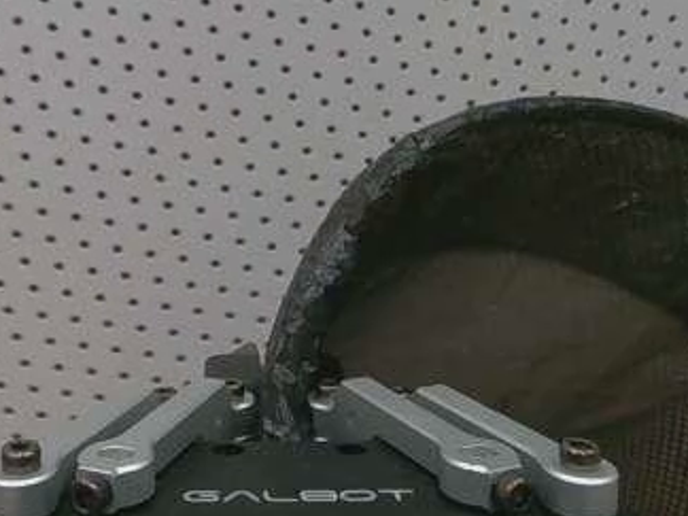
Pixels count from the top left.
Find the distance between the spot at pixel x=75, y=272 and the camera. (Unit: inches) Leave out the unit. 17.9
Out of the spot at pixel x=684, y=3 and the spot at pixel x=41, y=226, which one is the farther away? spot at pixel x=684, y=3
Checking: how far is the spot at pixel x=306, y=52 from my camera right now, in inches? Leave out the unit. 18.4
